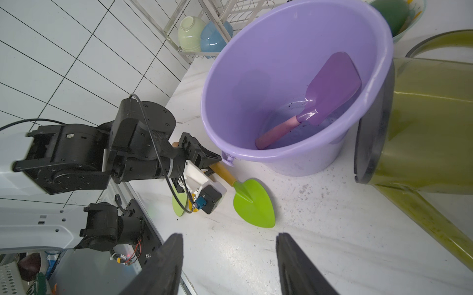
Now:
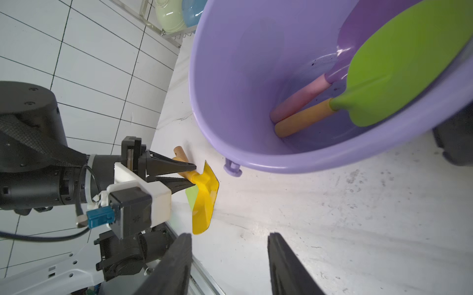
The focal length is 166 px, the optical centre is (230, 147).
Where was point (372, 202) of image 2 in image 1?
[313, 208]
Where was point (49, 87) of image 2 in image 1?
[70, 67]
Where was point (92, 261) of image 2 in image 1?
[73, 226]
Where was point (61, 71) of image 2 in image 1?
[85, 57]
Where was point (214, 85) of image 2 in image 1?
[217, 99]
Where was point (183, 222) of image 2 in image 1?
[163, 213]
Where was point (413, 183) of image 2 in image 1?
[340, 198]
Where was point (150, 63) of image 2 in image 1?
[162, 70]
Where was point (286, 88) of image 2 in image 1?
[269, 116]
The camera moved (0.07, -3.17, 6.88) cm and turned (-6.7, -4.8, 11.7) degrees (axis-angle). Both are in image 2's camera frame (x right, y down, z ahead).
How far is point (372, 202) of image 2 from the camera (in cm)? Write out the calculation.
In image 1: (313, 208)
Lens distortion: small
With the camera's turn undone = (313, 208) rotated by (6.7, 4.8, -11.7) degrees = (337, 170)
Disparity in x = 337 - 372 = -35 px
Pixels from centre = 337 - 230 = 107 px
Depth = (focal length * move right - pixels from centre * move ahead) / disparity = (166 * 0.07 - 107 * 6.88) / (-35) = (11.62 - 736.16) / (-35) = -724.54 / (-35) = 20.7 cm
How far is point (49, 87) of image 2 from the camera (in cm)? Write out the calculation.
In image 1: (70, 67)
Lens distortion: small, but non-square pixels can throw off triangulation
Estimated depth ~ 43.6 cm
